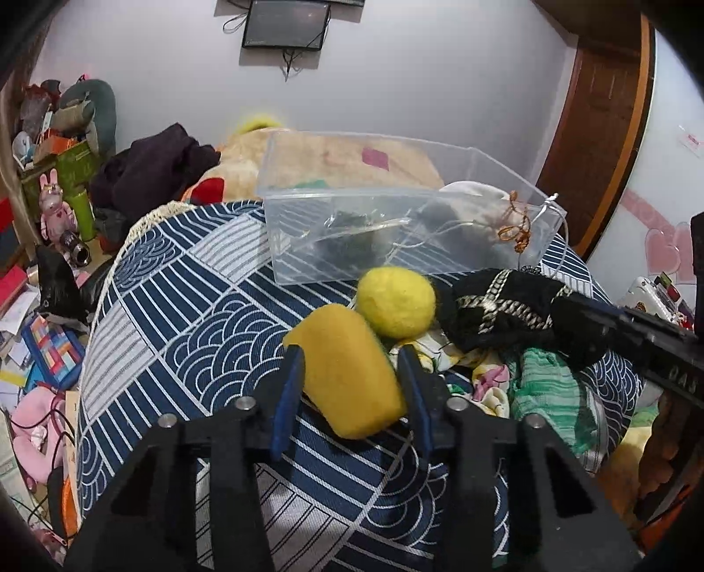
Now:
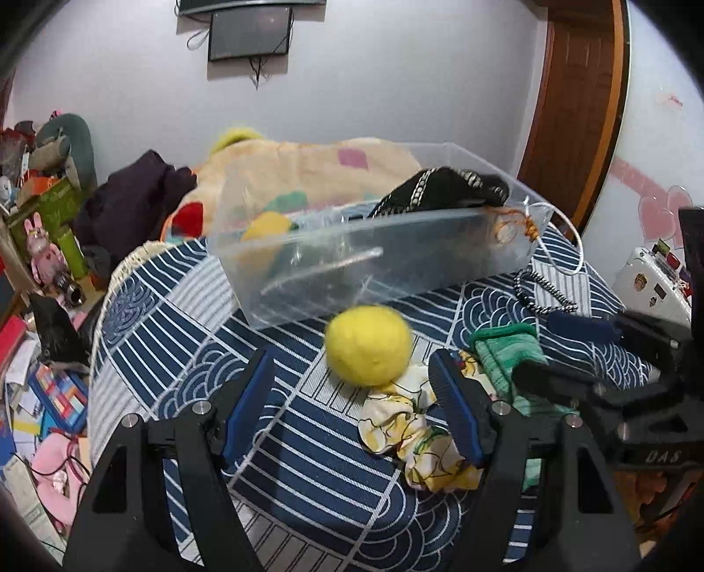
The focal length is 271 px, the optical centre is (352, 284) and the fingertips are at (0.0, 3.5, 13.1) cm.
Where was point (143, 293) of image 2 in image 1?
[164, 244]
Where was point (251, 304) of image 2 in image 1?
[278, 261]
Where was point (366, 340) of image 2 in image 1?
[399, 292]
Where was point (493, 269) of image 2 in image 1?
[505, 263]
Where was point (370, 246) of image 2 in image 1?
[399, 215]
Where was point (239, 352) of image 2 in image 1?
[262, 304]
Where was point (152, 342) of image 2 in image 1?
[169, 289]
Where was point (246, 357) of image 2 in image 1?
[268, 310]
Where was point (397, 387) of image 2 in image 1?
[421, 346]
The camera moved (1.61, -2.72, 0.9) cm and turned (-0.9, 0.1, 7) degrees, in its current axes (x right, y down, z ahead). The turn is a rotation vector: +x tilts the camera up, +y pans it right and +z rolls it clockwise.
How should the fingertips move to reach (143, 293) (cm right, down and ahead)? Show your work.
Same point in image 1: (164, 244)
Lens distortion: too large to triangulate
Depth ≈ 19.9 cm
Right of the camera ≈ -19.7 cm
Down from the camera ≈ 0.8 cm
From the fingertips = (right, down, depth) − fingertips = (-19.7, 0.8, 19.9) − (0.0, 3.5, 13.1) = (-19.7, -2.7, 6.8) cm
Between the fingers? no
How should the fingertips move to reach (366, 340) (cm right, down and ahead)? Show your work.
Same point in image 1: (399, 292)
Lens distortion: small
Corrected for the turn = (399, 292) rotated by (0.9, -0.1, -7) degrees = (399, 282)
Disparity in y = 282 − 340 = -58 px
Pixels from centre = 282 − 284 = -2 px
Depth = (focal length × move down − pixels from centre × move ahead) / disparity = (271 × (-2.72) − (-2) × 0.9) / (-58) = (-737.12 − (-1.8)) / (-58) = -735.32 / (-58) = 12.7 cm
Right of the camera = (x − centre x) × depth / focal length = (366 − 352) × 12.7 / 271 = 0.7 cm
Down from the camera = (y − centre y) × depth / focal length = (340 − 284) × 12.7 / 271 = 2.6 cm
From the fingertips = (right, down, depth) − fingertips = (0.7, 2.6, 12.7) − (0.0, 3.5, 13.1) = (0.7, -0.9, -0.4) cm
Between the fingers? yes
